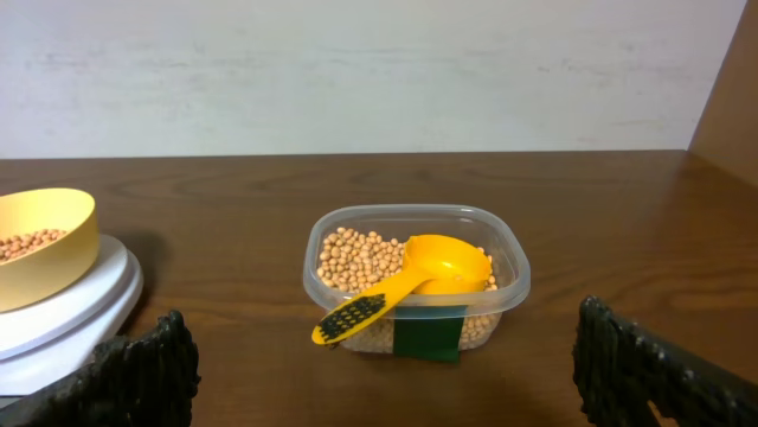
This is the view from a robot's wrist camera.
[request] Given the gripper's current pointing direction, how far ahead of the fingertips is the yellow scoop (mm)? Return JSON.
[reply] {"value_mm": 159}
[request] what sideways move puts the gripper in line with the yellow scoop (mm)? Return JSON. Use signs: + is right.
[reply] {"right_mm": 48}
[request] The bowl near (38, 273) — how far ahead of the fingertips along the approach axis (mm)? Return JSON.
[reply] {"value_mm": 147}
[request] Relative to the TCP, is the bowl near (38, 273) off to the right? Return JSON.
[reply] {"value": false}
